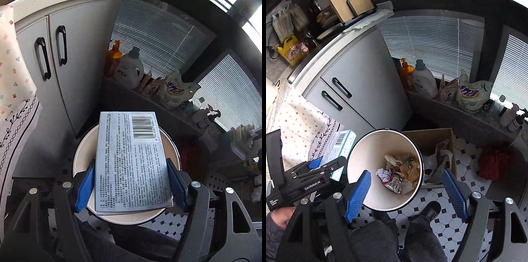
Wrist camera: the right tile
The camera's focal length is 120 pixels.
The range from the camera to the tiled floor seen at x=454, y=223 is 688mm.
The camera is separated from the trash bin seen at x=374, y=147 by 440mm.
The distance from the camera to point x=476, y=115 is 608mm.
